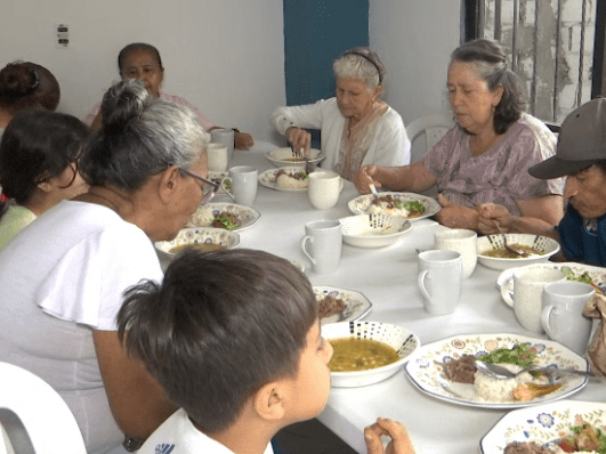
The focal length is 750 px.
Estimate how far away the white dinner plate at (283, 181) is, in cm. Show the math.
Opposite edges: (258, 180), (307, 180)
Physical size ≈ 19.1 cm
Size in pixels = 307 - 258 = 49 px
Depth = focal length × physical size / size in pixels = 750 × 19.1 / 49 = 292.3 cm
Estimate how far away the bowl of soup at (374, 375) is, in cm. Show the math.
Opposite edges: (323, 336), (417, 337)
Physical size ≈ 17.4 cm
Size in pixels = √((417 - 323)² + (337 - 336)²) = 94 px
Depth = focal length × physical size / size in pixels = 750 × 17.4 / 94 = 138.8 cm
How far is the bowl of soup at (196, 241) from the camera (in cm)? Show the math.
Opposite edges: (155, 248), (238, 234)
Physical size ≈ 23.8 cm
Size in pixels = √((238 - 155)² + (248 - 234)²) = 84 px
Depth = focal length × physical size / size in pixels = 750 × 23.8 / 84 = 212.5 cm
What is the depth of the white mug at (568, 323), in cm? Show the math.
Opposite edges: (577, 281), (577, 354)
Physical size ≈ 13.1 cm
Size in pixels = 354 - 281 = 73 px
Depth = focal length × physical size / size in pixels = 750 × 13.1 / 73 = 134.6 cm
